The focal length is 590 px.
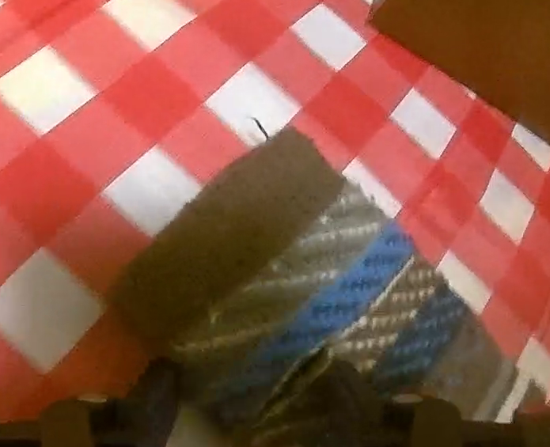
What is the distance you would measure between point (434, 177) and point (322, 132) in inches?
2.06

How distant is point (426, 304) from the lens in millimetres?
174

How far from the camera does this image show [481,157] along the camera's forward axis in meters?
0.26

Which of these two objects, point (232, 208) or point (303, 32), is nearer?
point (232, 208)

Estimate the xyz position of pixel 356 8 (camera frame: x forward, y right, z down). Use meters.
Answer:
(0.260, 0.038, -0.100)

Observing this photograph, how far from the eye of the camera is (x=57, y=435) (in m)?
0.09

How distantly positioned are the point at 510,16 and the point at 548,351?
5.66 inches

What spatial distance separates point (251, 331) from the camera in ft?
0.51

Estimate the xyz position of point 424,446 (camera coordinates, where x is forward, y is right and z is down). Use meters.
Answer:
(0.085, 0.023, 0.035)

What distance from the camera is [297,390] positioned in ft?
0.50

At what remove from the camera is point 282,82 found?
22.5 cm

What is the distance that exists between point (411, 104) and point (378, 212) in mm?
89

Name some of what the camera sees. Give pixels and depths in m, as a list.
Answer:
- striped knitted roll (272,274): 0.164 m

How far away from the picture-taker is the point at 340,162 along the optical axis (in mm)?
222

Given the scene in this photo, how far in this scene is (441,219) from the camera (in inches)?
9.13

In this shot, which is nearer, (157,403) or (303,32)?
(157,403)

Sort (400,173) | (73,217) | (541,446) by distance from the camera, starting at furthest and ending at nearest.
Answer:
1. (400,173)
2. (73,217)
3. (541,446)

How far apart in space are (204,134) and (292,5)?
0.270ft
